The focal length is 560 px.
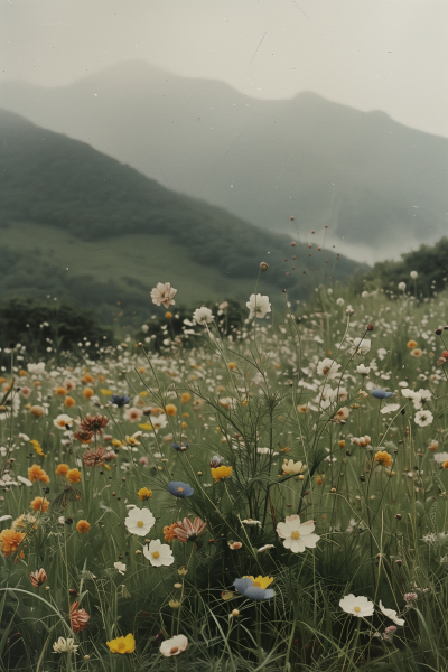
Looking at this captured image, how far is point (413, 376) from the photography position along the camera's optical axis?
3467 millimetres

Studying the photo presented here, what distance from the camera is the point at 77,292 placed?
696 cm

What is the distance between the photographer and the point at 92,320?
661cm

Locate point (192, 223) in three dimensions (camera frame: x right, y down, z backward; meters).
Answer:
(-0.47, -1.66, -8.18)

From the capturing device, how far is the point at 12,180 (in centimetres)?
833

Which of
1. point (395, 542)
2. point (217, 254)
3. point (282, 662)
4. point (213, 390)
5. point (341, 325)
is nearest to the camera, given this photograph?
point (282, 662)

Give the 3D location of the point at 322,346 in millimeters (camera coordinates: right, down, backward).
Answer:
(739, 80, -4191)

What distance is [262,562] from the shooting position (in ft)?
4.58

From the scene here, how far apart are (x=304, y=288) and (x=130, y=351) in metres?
1.99

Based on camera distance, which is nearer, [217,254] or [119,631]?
[119,631]

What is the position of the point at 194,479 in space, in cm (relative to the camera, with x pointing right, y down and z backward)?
(-8, 37, -145)

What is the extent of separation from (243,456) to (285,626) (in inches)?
16.4

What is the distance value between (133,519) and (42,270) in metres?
6.62

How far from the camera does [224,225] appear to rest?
27.2 feet

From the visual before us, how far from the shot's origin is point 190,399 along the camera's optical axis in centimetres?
301

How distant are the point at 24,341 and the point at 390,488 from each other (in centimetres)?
506

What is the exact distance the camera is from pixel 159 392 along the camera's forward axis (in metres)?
1.49

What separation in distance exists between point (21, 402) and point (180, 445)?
239 centimetres

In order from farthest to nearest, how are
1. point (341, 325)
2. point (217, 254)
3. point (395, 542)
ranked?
1. point (217, 254)
2. point (341, 325)
3. point (395, 542)

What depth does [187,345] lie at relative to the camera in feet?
19.8

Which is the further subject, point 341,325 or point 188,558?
point 341,325

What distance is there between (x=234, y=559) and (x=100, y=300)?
6008 millimetres

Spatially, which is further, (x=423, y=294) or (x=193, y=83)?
(x=423, y=294)
